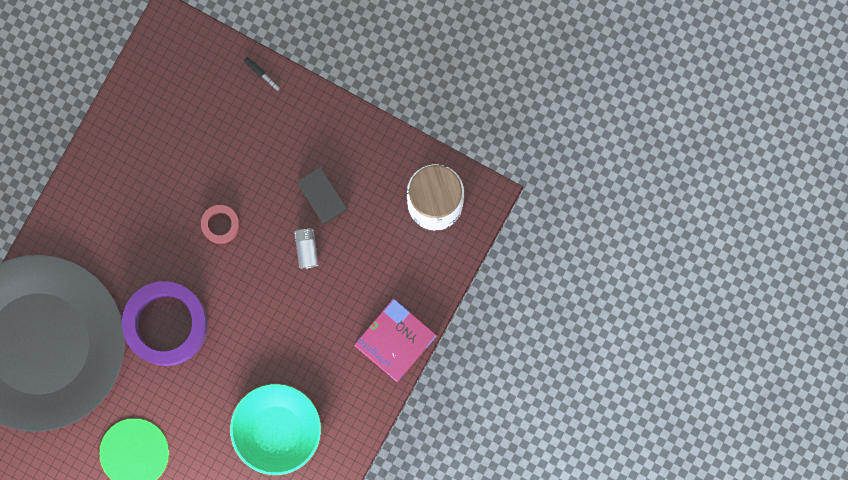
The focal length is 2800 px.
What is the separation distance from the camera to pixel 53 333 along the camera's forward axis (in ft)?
12.259

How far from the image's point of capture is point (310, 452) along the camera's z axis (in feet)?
12.117

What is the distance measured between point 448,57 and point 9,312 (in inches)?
37.72

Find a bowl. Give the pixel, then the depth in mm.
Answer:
[275, 429], 3724 mm

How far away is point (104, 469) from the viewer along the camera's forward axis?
3.720 m

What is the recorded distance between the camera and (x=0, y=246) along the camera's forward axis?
171.79 inches

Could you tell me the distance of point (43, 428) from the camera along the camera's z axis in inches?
145.97

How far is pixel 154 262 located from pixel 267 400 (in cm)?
24.1

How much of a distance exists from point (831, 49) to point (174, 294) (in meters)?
1.246

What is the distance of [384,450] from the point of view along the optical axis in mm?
4333

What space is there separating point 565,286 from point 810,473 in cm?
47.6

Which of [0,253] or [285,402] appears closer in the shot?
[285,402]

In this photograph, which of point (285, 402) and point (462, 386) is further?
point (462, 386)

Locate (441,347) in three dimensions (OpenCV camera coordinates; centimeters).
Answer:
(2.7, 16.7, 434.7)

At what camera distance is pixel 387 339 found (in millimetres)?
3712

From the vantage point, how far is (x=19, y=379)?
3731mm

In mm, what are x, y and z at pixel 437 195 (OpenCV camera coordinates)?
(17, -57, 3603)
